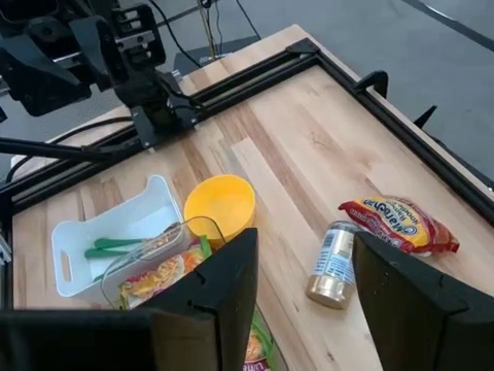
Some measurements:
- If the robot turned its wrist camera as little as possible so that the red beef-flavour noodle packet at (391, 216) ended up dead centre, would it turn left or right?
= right
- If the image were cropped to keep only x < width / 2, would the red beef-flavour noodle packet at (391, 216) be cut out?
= yes
